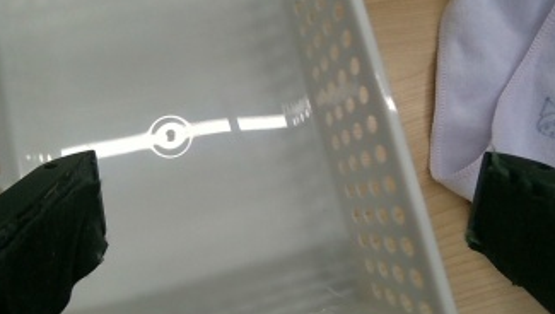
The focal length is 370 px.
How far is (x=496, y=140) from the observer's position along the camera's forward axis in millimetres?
252

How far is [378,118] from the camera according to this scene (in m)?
0.179

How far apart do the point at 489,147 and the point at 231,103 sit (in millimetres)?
172

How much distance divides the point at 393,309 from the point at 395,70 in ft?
0.516

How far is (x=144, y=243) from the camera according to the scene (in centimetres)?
22.0

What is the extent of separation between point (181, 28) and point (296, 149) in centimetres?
11.1

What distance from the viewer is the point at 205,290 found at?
0.222 metres

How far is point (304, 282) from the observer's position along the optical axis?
233 millimetres

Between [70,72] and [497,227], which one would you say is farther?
[70,72]

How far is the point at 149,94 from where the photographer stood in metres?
0.233

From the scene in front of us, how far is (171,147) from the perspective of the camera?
0.757 ft

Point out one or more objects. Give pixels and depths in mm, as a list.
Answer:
- cloth [535, 63]: 265 mm

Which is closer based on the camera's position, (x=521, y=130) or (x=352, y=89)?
(x=352, y=89)

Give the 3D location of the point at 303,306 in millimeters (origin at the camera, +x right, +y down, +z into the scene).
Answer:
(15, 92, 230)

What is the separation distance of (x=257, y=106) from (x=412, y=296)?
141 mm

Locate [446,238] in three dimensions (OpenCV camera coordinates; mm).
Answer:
(111, 54, 254)

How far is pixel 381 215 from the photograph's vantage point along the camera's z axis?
196 mm

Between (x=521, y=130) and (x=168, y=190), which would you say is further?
(x=521, y=130)
